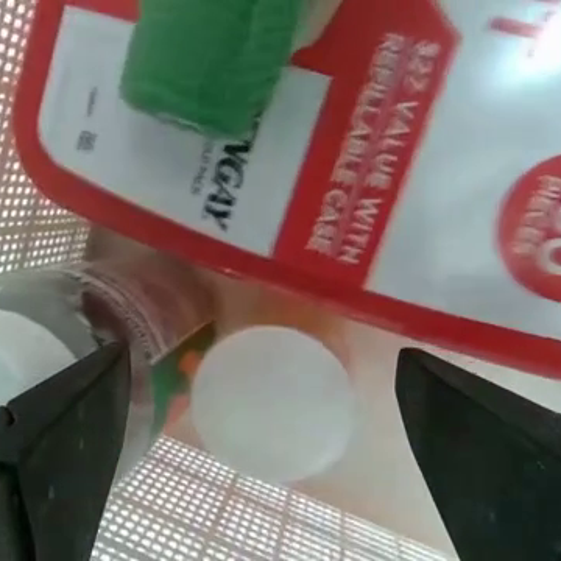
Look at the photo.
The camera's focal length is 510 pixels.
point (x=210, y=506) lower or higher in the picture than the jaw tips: lower
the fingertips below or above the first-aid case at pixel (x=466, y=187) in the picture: below
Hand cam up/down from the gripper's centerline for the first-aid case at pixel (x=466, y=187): up
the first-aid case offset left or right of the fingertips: right: 0.04 metres
